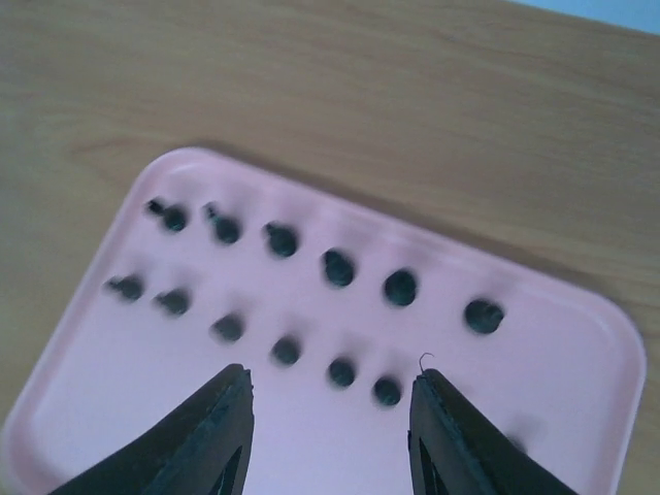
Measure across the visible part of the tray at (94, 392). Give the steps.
True size ≈ 32.0 cm
Edges: (60, 321), (631, 321)
Apparent size = 631 - 60 = 571 px
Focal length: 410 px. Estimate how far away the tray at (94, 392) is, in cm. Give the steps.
Depth = focal length * true size / apparent size = 410 * 32.0 / 571 = 23.0 cm
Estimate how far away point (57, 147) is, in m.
0.285
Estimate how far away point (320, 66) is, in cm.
27.8
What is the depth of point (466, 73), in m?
0.265
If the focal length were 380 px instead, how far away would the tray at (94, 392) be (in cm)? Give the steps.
Depth = focal length * true size / apparent size = 380 * 32.0 / 571 = 21.3 cm
